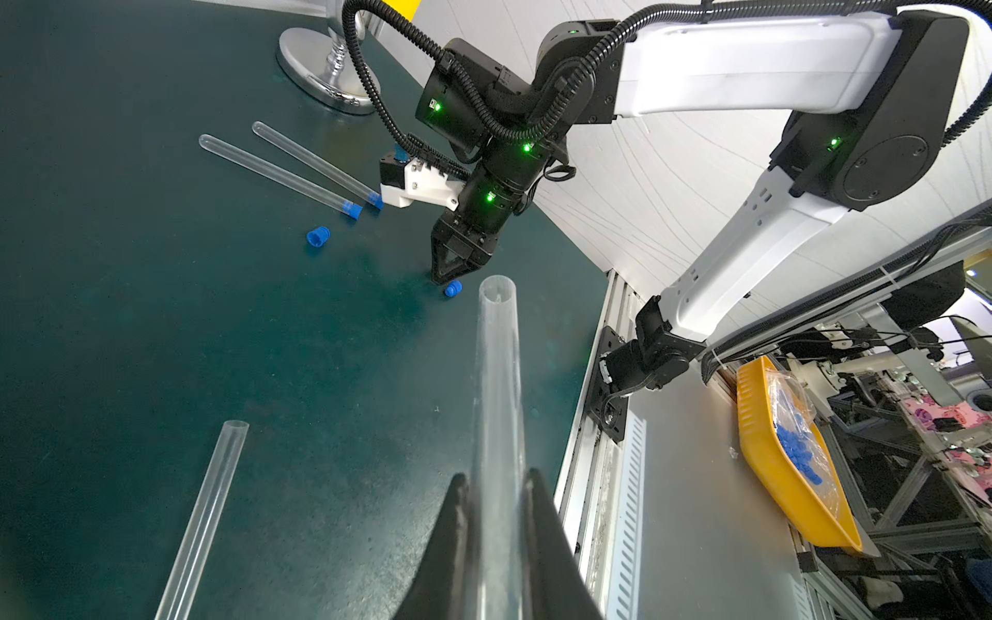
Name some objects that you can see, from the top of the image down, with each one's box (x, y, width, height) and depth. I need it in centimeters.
1. round chrome stand base: [277, 28, 97, 87]; 51.9 cm
2. yellow plastic bin: [737, 356, 126, 197]; 64.4 cm
3. clear plastic bag: [767, 373, 74, 144]; 74.9 cm

